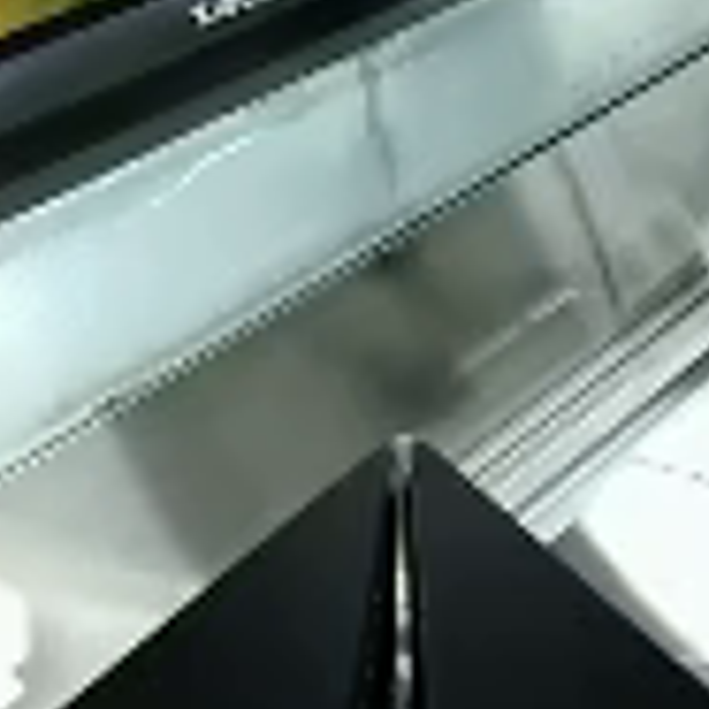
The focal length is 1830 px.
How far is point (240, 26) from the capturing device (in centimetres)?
37.9

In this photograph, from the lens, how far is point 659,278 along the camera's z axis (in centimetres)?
46.7

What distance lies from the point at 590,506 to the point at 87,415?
0.149 metres

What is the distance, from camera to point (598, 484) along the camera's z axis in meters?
0.416

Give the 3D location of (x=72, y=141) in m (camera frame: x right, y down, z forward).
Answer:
(-0.054, -0.041, 0.349)

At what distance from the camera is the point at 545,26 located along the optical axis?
0.428m

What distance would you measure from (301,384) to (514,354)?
0.225 feet

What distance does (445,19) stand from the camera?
40.3cm

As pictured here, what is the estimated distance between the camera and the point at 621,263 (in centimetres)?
45.7

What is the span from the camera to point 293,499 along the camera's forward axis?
381 millimetres

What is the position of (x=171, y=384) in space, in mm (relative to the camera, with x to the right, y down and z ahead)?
(-35, 6, 355)

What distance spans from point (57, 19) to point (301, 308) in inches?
3.07

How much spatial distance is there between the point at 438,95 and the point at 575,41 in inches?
2.05

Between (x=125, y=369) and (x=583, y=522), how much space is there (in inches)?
5.58

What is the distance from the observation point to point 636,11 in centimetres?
45.4

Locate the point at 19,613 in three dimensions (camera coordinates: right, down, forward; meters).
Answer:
(-0.061, 0.047, 0.336)

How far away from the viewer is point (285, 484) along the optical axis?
38.0 centimetres

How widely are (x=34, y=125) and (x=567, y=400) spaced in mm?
153
